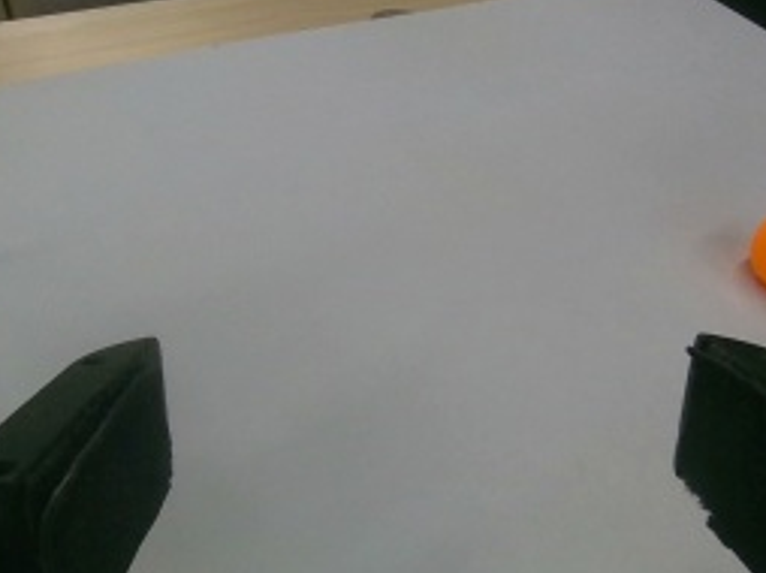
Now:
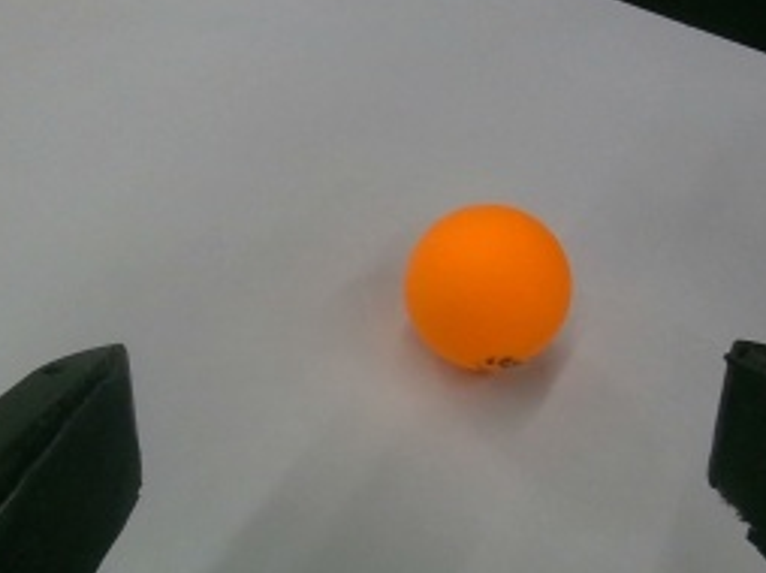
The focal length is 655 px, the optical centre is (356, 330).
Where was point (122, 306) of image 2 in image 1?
[588, 215]
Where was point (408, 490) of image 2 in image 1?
[740, 334]
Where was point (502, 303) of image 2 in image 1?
out of view
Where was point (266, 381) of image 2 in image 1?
[666, 269]
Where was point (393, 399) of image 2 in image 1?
[731, 295]
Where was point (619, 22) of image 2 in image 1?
out of view
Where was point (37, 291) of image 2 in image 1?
[544, 197]
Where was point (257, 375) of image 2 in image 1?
[661, 265]
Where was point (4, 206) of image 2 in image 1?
[517, 151]
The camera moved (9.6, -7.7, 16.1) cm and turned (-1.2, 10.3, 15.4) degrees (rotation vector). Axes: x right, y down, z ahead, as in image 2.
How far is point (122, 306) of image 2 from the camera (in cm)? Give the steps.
In image 1: (588, 215)
Lens distortion: small
With the camera's turn undone = (588, 215) rotated by (1.2, -10.3, -15.4) degrees = (426, 166)
Parallax in x = 426 − 122 = 304 px
Pixels from centre = 426 − 356 = 70 px
Depth = (focal length × move right − pixels from centre × move ahead) ÷ parallax = (655 × 9.6 − 70 × 16.1) ÷ 304 = (6288 − 1127) ÷ 304 = 5161 ÷ 304 = 17.0 cm
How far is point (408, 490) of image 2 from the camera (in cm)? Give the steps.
In image 1: (740, 334)
Lens distortion: small
With the camera's turn undone = (740, 334) rotated by (1.2, -10.3, -15.4) degrees = (584, 242)
Parallax in y = 242 − 490 = -248 px
Pixels from centre = 242 − 330 = -88 px
Depth = (focal length × move down − pixels from centre × move ahead) ÷ parallax = (655 × (-7.7) − (-88) × 16.1) ÷ (-248) = (-5043.5 − (-1416.8)) ÷ (-248) = -3626.7 ÷ (-248) = 14.6 cm
